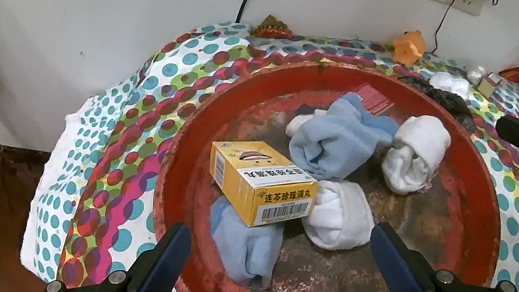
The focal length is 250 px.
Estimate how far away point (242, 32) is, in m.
0.386
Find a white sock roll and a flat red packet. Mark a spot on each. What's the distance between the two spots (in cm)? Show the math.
White sock roll: at (341, 216), depth ≈ 17.4 cm
Flat red packet: at (376, 98), depth ≈ 24.9 cm
Offset in the image plane ≈ 12.0 cm
Depth offset = 24.9 − 17.4 = 7.5 cm
Straight-line distance = √(offset in the image plane² + depth offset²) = √(12.0² + 7.5²) = 14.2 cm
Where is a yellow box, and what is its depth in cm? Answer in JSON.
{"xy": [261, 181], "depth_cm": 15.7}
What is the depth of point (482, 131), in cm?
28.8
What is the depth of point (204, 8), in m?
0.397
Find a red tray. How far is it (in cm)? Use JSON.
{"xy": [482, 238], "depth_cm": 17.5}
